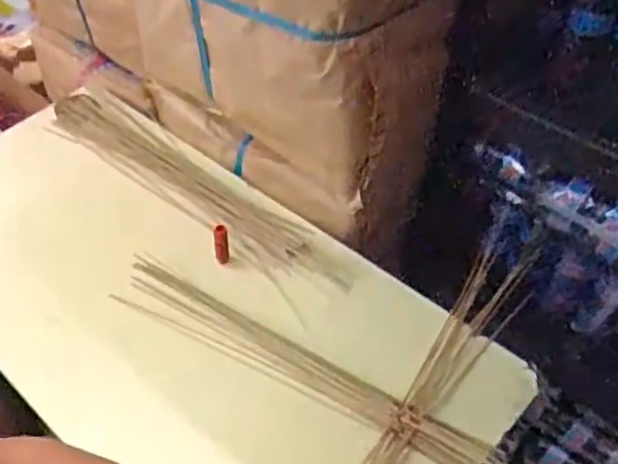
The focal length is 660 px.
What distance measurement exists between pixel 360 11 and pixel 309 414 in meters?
0.401

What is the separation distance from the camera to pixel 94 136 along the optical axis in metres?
0.980

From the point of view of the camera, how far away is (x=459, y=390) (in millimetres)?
709

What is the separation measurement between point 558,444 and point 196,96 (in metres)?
0.738

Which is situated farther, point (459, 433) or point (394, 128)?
point (394, 128)

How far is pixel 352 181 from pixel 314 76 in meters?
0.146

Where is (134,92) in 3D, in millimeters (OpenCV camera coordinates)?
(-292, -231, 1078)

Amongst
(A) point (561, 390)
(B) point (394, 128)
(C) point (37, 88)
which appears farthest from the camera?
(C) point (37, 88)

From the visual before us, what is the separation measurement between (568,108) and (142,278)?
1.815 feet

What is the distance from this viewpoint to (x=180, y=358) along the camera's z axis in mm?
741

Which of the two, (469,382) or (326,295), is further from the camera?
(326,295)

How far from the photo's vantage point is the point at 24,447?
10.12 inches

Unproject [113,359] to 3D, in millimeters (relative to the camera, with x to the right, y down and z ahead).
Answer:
(-227, 147, 742)

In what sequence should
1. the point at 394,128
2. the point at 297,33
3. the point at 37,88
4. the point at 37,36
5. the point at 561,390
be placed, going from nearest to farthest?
the point at 297,33 → the point at 394,128 → the point at 561,390 → the point at 37,36 → the point at 37,88

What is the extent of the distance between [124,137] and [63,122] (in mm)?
114

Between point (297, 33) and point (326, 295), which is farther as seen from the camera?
point (326, 295)

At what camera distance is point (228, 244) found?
81.0cm

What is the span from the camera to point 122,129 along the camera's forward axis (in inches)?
38.88

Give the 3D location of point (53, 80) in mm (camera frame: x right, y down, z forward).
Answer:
(-501, -298, 1253)

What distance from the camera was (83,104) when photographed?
1030 millimetres

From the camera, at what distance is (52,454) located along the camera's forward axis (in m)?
0.253

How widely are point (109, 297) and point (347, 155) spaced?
12.90 inches

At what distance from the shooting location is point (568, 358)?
3.274 feet
